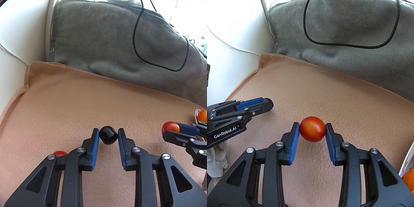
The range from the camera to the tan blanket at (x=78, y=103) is 17.8 centimeters.
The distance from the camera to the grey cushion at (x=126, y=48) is 18.5 centimeters.
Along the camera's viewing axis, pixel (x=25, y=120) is 12.7 centimeters out.
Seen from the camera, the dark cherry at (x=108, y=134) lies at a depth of 11.5 centimeters.
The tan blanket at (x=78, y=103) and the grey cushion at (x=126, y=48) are 15.4 centimeters apart.
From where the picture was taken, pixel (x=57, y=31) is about 16.6 centimeters away.
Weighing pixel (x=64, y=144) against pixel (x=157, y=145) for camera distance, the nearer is pixel (x=64, y=144).
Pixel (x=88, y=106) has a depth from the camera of 17.9 centimeters.
